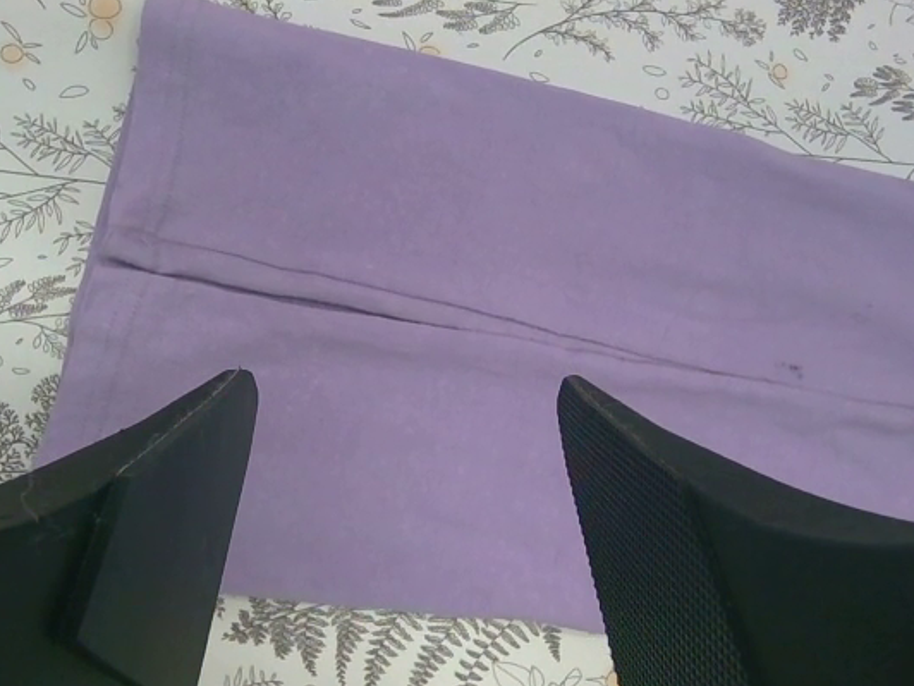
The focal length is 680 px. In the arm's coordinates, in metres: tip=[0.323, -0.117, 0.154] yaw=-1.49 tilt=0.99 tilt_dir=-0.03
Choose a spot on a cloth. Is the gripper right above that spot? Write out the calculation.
Cloth: at (414, 238)
Spot straight below the gripper: (353, 385)
Gap right in the picture ≈ 0.025 m
Gap up in the picture ≈ 0.063 m
Picture right, in the arm's axes = (cos(yaw), sin(yaw)) = (cos(-1.49), sin(-1.49)) = (0.081, -0.997)
Picture up, in the arm's axes = (-sin(yaw), cos(yaw)) = (0.997, 0.081)
Move = gap right · picture right + gap up · picture up = 0.025 · (0.081, -0.997) + 0.063 · (0.997, 0.081) = (0.065, -0.020) m
Goal = tip + move = (0.323, -0.117) + (0.065, -0.020) = (0.388, -0.137) m
Distance to move = √(0.065² + (-0.020)²) = 0.068 m
Lined up (within 0.02 m)? 0.068 ≥ 0.02, so no
